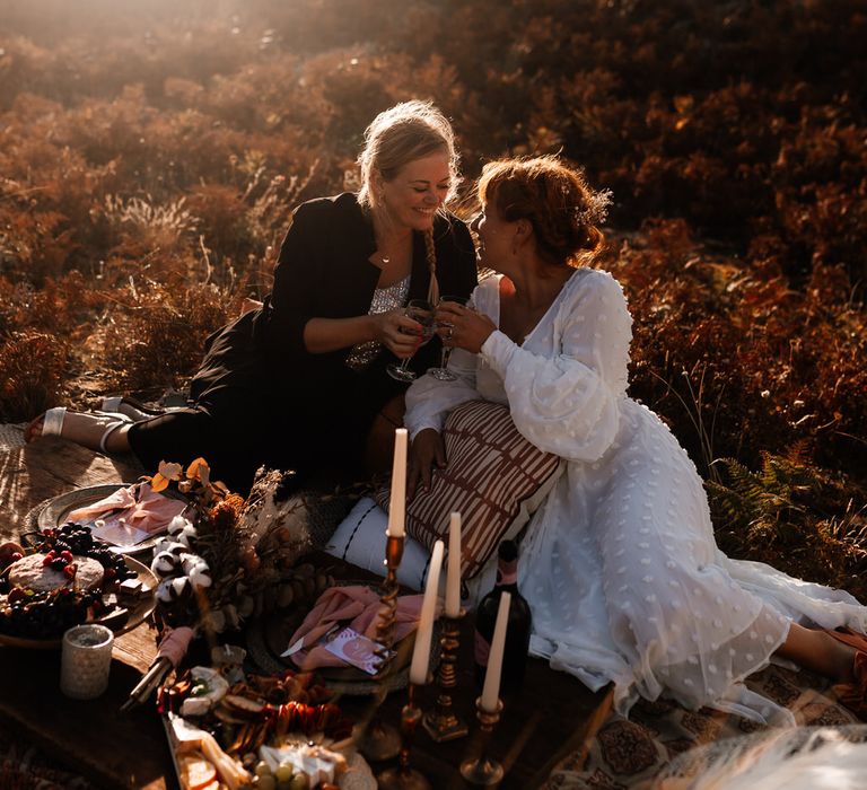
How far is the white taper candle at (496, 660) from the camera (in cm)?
179.1
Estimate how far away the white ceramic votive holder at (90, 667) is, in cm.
232.8
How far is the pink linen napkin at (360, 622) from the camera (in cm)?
267.0
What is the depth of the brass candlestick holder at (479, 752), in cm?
211.9
